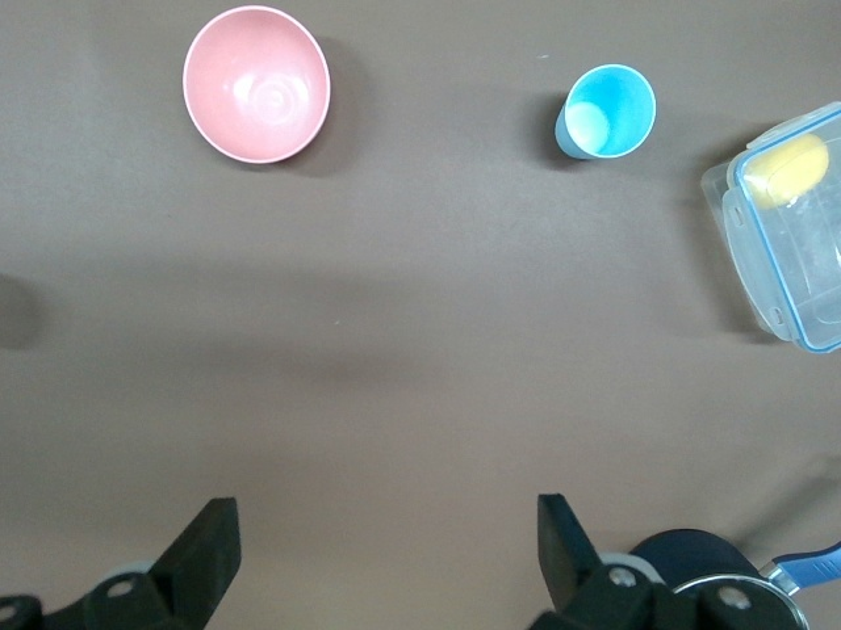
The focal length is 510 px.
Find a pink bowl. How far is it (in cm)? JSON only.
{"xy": [258, 84], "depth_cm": 50.8}
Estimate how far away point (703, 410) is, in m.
0.56
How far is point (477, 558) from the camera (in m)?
0.60
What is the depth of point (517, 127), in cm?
51.7
